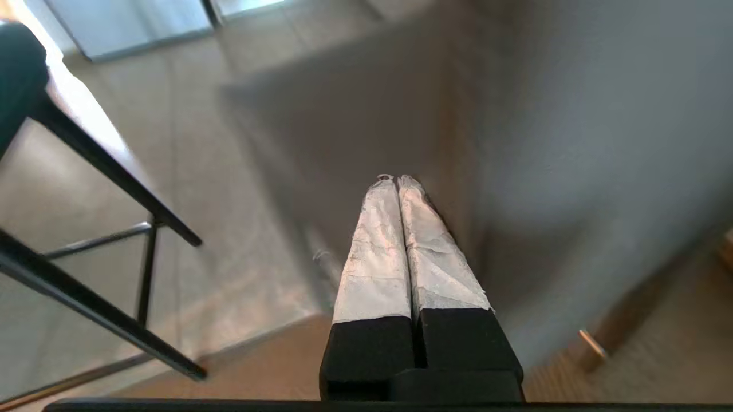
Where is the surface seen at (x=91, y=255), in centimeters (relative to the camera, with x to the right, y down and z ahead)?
(-79.0, 12.8, 103.7)

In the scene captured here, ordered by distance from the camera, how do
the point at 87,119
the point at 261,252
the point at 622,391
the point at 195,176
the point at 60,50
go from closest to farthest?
the point at 622,391 → the point at 261,252 → the point at 195,176 → the point at 87,119 → the point at 60,50

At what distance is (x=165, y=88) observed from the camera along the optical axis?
1597 millimetres

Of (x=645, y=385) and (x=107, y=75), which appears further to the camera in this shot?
(x=107, y=75)

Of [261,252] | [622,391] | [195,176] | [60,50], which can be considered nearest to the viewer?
[622,391]

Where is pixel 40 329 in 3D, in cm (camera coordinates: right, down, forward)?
(-81.0, 29.4, 89.6)

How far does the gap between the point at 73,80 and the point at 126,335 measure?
168.4cm

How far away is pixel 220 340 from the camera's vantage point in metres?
0.84

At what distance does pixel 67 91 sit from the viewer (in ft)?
5.45

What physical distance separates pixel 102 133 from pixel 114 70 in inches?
20.62

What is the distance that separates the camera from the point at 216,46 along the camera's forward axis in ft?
5.92

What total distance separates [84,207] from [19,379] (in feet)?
1.76

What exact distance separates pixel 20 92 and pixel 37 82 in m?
0.05

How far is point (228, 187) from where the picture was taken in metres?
1.16

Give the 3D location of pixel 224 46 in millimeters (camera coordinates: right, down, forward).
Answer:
(-711, -799, 1796)

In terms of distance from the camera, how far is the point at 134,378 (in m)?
0.80

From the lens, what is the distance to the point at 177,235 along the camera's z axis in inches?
41.47

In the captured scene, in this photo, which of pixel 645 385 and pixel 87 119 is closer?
pixel 645 385

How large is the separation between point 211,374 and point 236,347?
72 mm

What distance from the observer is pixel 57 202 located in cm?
119.6

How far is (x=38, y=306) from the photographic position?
3.085 feet

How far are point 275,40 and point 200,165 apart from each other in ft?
2.82

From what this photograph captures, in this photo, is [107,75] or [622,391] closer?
[622,391]
